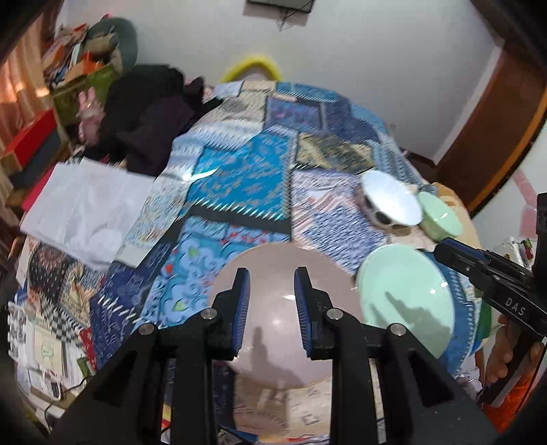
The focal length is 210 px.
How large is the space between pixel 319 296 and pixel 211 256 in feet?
0.663

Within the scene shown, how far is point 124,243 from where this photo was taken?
0.923 feet

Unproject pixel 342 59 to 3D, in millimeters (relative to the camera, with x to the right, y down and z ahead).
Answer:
(483, -1141, 1102)

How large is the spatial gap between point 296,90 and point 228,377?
0.861m

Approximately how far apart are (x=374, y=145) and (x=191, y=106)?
0.586 meters

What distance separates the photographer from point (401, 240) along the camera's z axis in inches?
12.72

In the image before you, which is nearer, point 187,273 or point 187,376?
point 187,376

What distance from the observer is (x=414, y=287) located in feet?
0.860

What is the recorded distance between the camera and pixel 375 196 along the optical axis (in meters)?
0.396

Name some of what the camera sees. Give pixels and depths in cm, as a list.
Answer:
- pink plate [273,328]: 20.9 cm
- patchwork cloth [239,191]: 35.3 cm

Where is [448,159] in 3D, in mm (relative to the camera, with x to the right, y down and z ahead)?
(1899, -670, 1629)

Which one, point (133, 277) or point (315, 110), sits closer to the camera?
point (133, 277)

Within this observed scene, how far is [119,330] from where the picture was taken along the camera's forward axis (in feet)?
0.560

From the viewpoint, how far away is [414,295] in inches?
10.02

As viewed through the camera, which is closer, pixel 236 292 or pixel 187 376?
pixel 187 376

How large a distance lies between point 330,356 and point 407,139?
2264mm

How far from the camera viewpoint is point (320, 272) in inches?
8.69

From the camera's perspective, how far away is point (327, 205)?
0.370m
